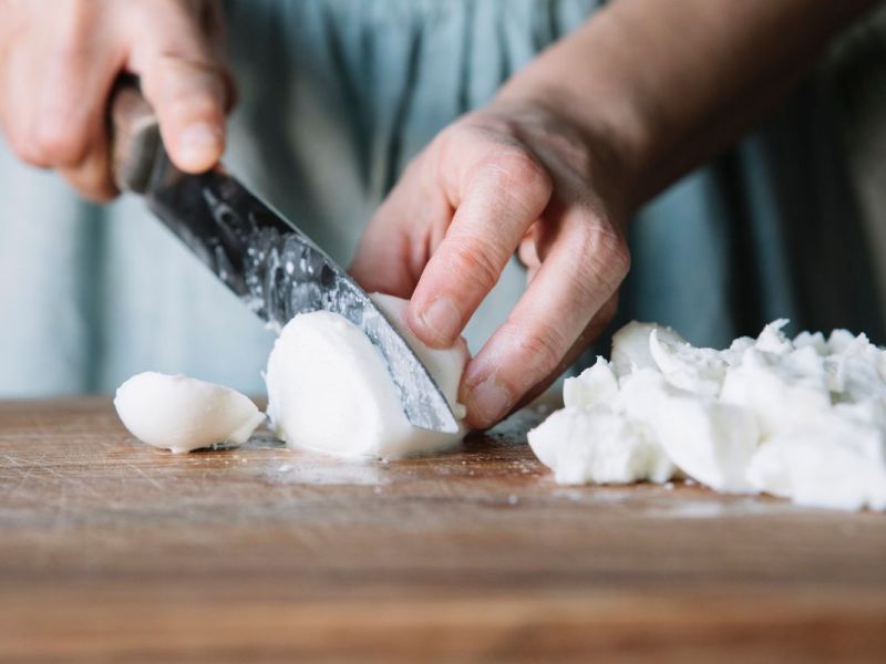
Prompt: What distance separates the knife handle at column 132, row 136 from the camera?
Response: 59.3 cm.

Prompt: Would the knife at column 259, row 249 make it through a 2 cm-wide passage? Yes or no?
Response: No.

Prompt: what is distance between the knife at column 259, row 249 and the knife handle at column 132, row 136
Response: 8.4 cm.

